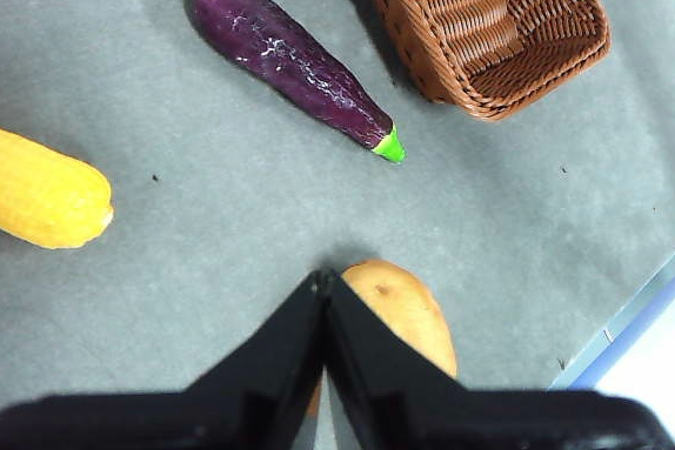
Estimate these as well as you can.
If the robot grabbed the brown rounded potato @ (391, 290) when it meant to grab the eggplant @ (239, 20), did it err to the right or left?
Right
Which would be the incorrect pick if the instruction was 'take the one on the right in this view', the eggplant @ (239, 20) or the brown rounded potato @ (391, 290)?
The eggplant
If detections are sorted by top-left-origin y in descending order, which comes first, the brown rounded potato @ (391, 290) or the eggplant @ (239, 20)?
The brown rounded potato
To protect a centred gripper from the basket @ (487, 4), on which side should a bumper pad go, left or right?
Right
